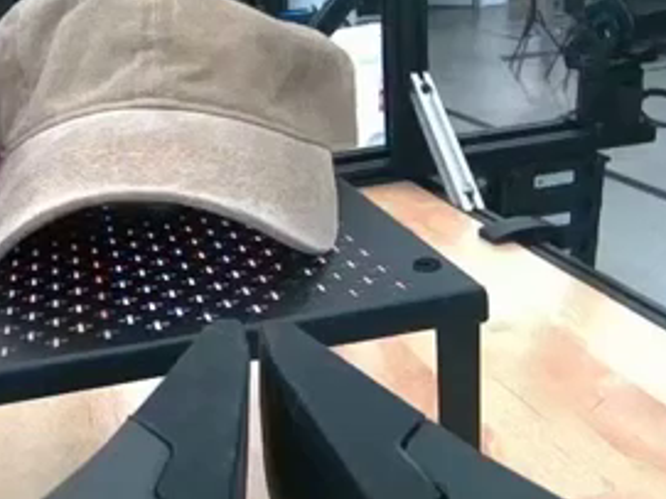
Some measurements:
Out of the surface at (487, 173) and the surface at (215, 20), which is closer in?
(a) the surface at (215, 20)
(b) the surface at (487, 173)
(a) the surface at (215, 20)
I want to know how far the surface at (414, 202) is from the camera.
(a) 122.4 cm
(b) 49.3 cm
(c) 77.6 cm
(c) 77.6 cm
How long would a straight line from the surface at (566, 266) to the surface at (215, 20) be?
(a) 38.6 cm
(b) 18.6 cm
(a) 38.6 cm
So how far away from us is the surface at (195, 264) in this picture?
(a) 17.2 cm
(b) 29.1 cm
(b) 29.1 cm
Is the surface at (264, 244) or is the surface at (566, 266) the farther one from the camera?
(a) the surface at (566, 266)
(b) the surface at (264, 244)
(a) the surface at (566, 266)
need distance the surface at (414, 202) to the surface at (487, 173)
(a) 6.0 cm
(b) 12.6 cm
(b) 12.6 cm
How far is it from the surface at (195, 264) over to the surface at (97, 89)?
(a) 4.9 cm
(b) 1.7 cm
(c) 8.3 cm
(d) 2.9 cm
(c) 8.3 cm
